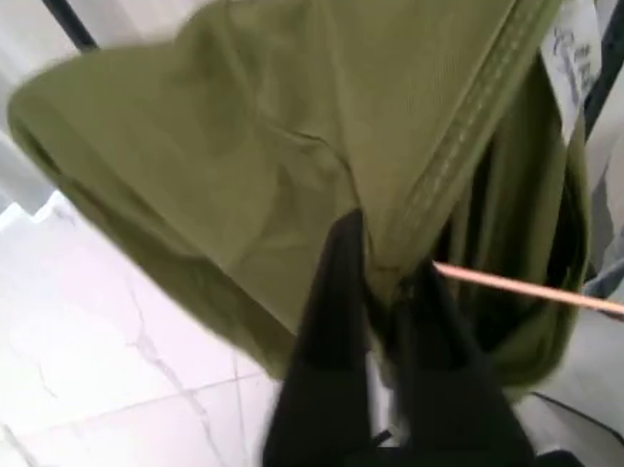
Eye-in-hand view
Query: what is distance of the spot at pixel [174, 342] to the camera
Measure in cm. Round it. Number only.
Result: 128
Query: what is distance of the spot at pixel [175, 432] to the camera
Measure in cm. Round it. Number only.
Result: 116
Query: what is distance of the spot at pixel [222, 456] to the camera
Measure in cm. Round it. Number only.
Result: 111
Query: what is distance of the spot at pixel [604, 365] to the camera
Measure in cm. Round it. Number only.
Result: 105
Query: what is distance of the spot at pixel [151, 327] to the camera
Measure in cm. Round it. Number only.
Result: 132
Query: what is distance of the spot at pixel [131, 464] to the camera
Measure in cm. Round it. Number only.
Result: 114
